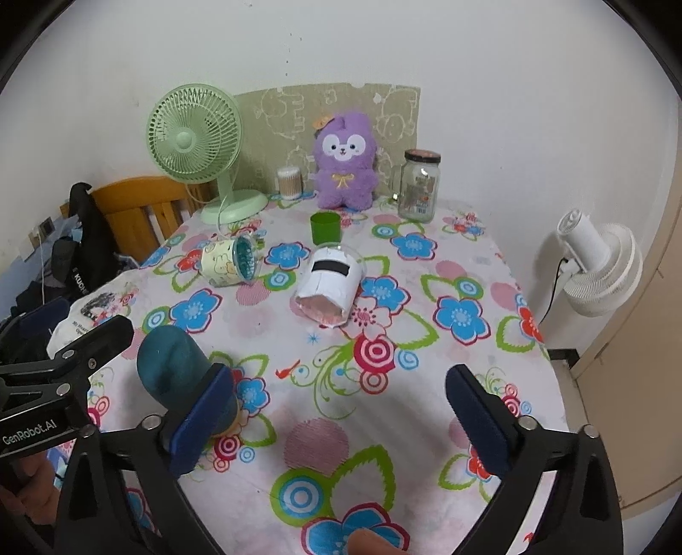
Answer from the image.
Query: From this vantage point, how far off is the surface at x=368, y=351?
Result: around 28.5 cm
Query: Which is the closer of the two, the surface at x=495, y=449 or the surface at x=281, y=240?
Result: the surface at x=495, y=449
Query: What's the distance to the surface at x=452, y=205 from the camera position?
Result: around 58.8 cm
Query: Which is nearer to the camera, would you say: the surface at x=203, y=293 or the surface at x=172, y=174?
Result: the surface at x=203, y=293
Query: what is distance between the surface at x=452, y=205 and the surface at x=203, y=293
Result: around 58.3 cm
Query: How far does the surface at x=169, y=176 lie from the point of view of this shot?
Result: around 43.5 cm
Query: Roughly how far is the surface at x=169, y=176 from the surface at x=495, y=449 in the actual scene?
Result: around 63.1 cm
Query: If you stretched a string from the surface at x=368, y=351 straight to the surface at x=281, y=240, how long would it be?
Result: around 27.8 cm
